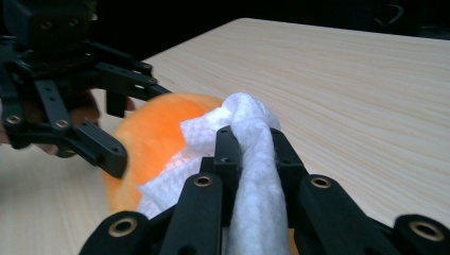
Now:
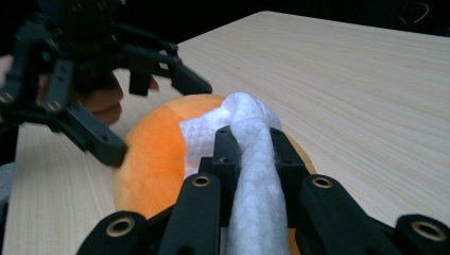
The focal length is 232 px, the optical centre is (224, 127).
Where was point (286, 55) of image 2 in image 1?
[263, 61]
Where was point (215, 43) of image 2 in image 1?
[194, 52]
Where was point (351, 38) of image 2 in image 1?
[327, 41]
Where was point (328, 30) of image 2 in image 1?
[304, 34]
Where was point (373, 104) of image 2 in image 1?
[349, 106]
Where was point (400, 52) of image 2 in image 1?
[374, 53]
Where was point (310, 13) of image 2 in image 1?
[290, 18]
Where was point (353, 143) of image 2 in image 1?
[331, 148]
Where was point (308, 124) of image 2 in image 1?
[286, 131]
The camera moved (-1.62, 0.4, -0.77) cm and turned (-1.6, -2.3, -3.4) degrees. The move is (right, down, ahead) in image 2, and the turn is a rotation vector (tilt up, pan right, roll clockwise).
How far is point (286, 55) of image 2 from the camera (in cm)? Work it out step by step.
In image 1: (263, 61)
Lens distortion: small
Without the rotation = (263, 61) rotated by (1.6, 2.3, 3.4) degrees = (277, 56)
Disparity in x = 277 − 286 = -9 px, too small to triangulate
Estimated depth ≈ 39.9 cm
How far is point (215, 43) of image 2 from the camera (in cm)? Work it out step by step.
In image 1: (194, 52)
Lens distortion: small
Without the rotation = (194, 52) rotated by (1.6, 2.3, 3.4) degrees = (208, 44)
Disparity in x = 208 − 215 = -7 px, too small to triangulate
Estimated depth ≈ 50.8 cm
